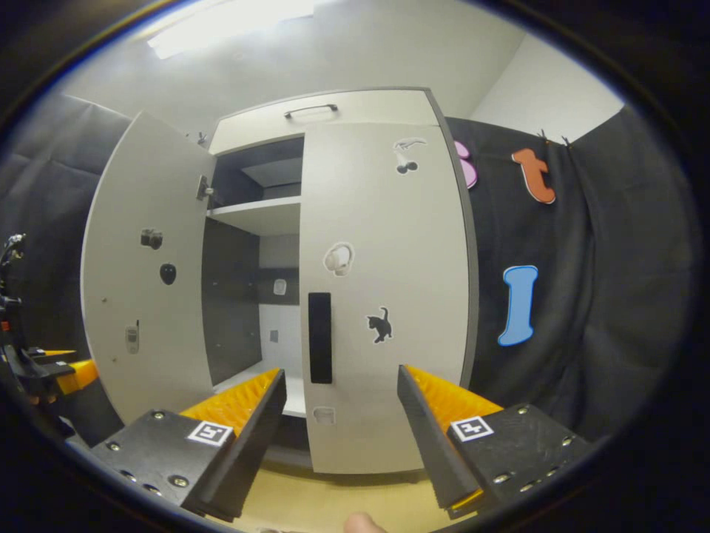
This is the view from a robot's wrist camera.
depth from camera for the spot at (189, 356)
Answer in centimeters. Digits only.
33.1

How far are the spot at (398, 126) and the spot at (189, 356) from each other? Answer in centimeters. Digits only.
61.8

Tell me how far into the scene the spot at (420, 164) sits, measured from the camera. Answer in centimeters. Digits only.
35.1

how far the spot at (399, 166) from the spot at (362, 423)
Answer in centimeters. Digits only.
48.2

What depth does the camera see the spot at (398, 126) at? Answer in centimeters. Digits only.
36.3

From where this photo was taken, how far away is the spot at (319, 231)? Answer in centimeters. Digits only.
34.6

